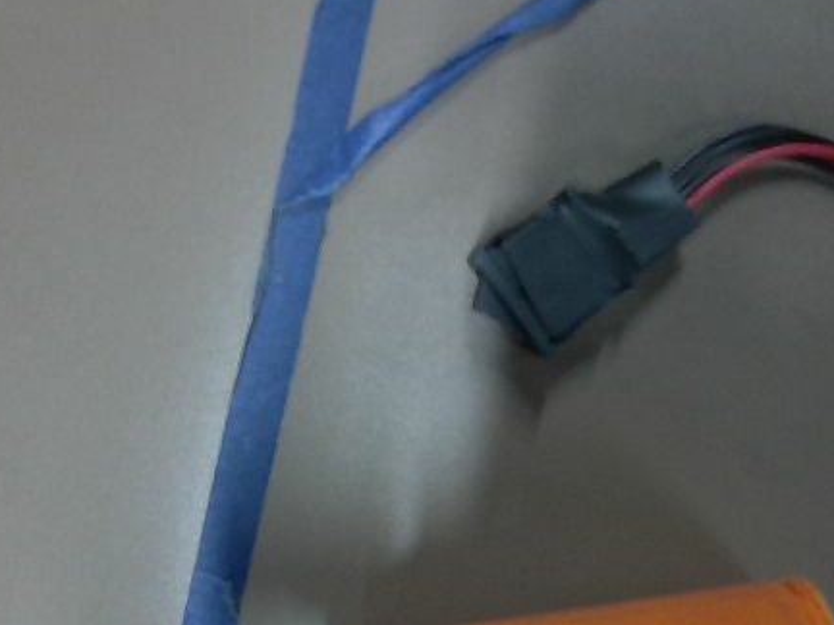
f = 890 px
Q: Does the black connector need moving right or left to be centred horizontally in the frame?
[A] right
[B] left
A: B
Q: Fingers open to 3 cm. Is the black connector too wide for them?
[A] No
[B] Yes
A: A
